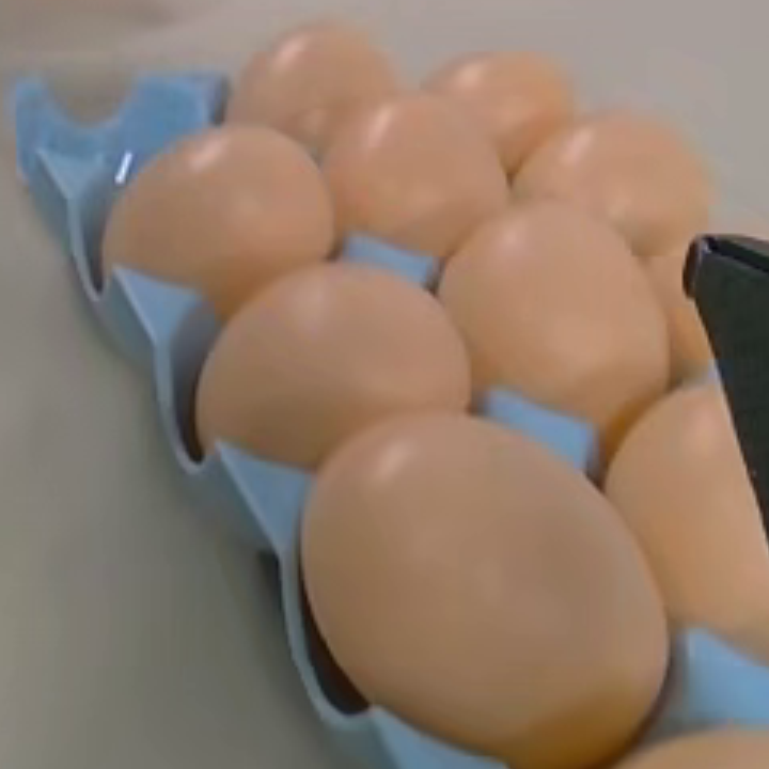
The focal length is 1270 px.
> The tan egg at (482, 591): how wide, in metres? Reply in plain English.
The width across the tan egg at (482, 591) works out to 0.049 metres.
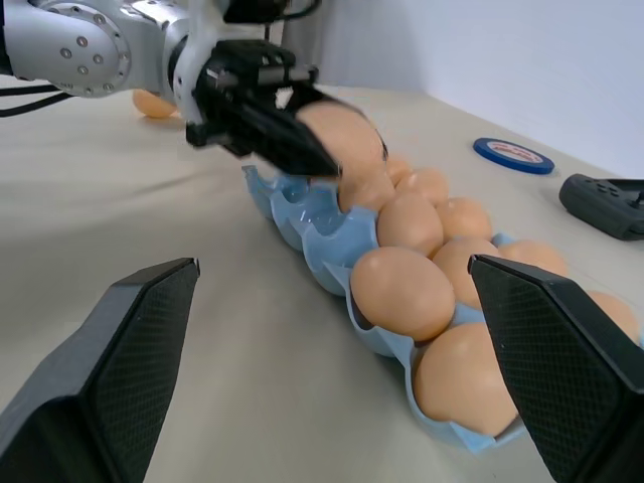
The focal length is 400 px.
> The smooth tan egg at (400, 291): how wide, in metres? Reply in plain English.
The width across the smooth tan egg at (400, 291) works out to 0.049 metres.
